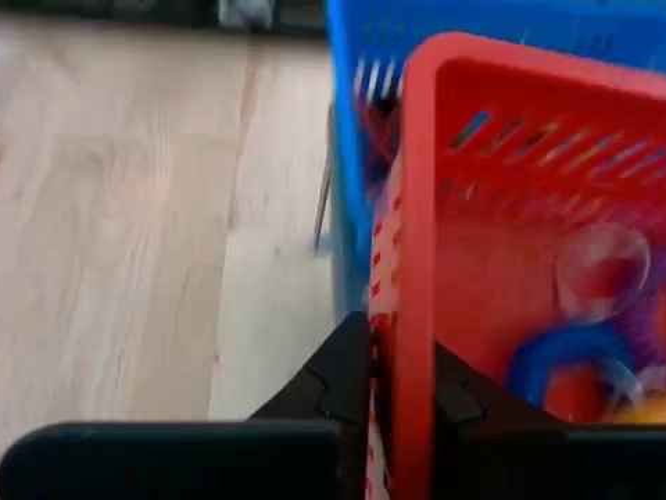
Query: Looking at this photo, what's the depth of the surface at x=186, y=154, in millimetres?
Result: approx. 361 mm
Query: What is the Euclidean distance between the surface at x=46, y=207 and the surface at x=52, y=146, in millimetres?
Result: approx. 57 mm
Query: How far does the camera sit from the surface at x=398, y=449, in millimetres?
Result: approx. 67 mm
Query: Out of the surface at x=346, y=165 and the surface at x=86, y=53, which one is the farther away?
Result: the surface at x=86, y=53
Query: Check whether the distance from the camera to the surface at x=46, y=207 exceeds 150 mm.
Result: yes
